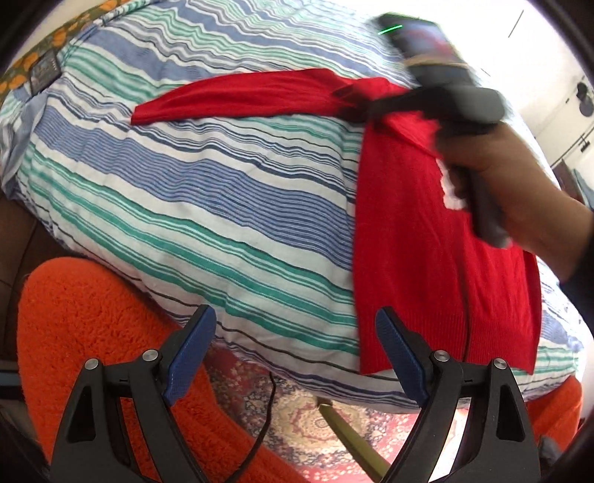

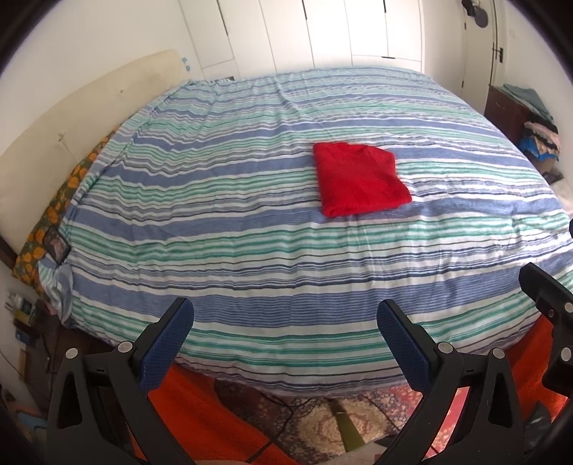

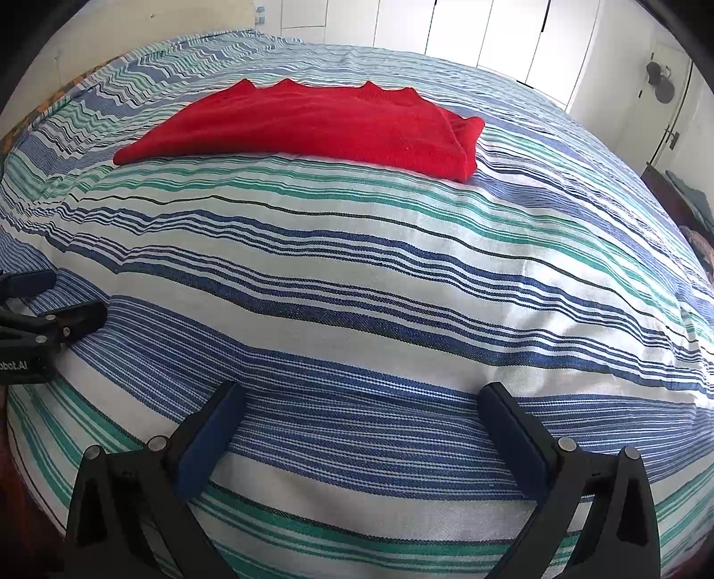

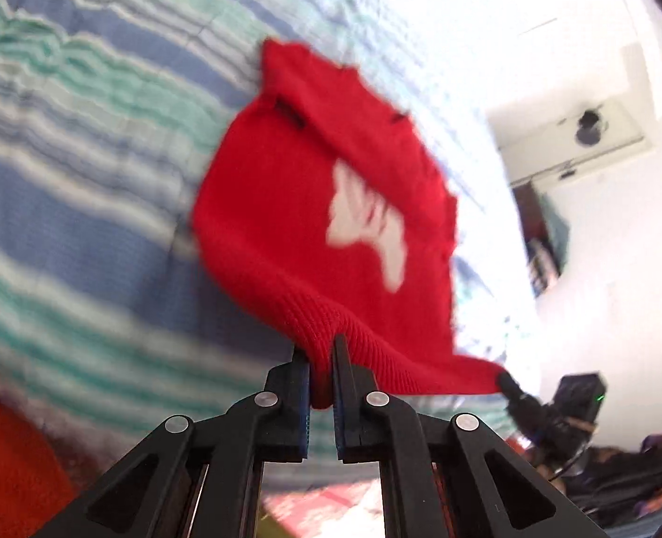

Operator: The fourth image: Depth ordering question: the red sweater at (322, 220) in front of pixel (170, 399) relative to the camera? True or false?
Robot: false
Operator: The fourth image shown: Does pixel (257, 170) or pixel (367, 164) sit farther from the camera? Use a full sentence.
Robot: Seen from the camera, of pixel (257, 170) and pixel (367, 164) the further one is pixel (367, 164).
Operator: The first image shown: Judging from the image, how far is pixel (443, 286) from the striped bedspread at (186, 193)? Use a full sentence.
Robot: Measured in 3D, the distance from pixel (443, 286) to the striped bedspread at (186, 193) is 23.7 cm.
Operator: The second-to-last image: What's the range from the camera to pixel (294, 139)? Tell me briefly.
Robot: The range from the camera to pixel (294, 139) is 18.0 cm.
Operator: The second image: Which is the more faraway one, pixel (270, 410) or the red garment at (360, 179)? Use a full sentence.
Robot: In terms of distance to the camera, between pixel (270, 410) and the red garment at (360, 179) the larger belongs to pixel (270, 410).
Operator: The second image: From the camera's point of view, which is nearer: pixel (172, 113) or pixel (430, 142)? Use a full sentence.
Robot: Out of pixel (172, 113) and pixel (430, 142), closest to the camera is pixel (430, 142).
